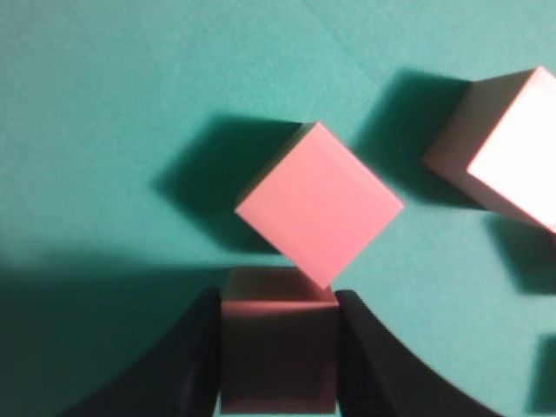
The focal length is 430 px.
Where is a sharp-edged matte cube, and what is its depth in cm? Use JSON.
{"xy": [315, 203], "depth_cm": 10.6}
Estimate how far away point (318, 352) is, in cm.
10.6
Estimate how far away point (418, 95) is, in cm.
13.4
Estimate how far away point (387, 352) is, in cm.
8.4
